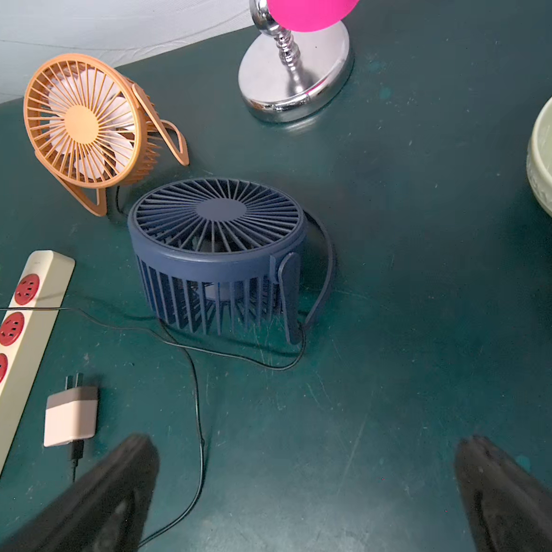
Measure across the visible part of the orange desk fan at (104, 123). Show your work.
Real size ≈ 13.8 cm
Edges: (51, 171), (142, 90)
Apparent size = √((142 − 51)² + (171 − 90)²) = 122 px
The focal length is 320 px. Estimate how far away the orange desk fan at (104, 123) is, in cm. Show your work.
Distance = focal length × real size ÷ apparent size = 320 × 13.8 ÷ 122 = 36.2 cm
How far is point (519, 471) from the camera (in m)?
0.076
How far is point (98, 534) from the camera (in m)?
0.076
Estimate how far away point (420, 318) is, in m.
0.262
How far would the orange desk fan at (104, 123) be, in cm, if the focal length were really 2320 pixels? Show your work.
Distance = focal length × real size ÷ apparent size = 2320 × 13.8 ÷ 122 = 262.4 cm
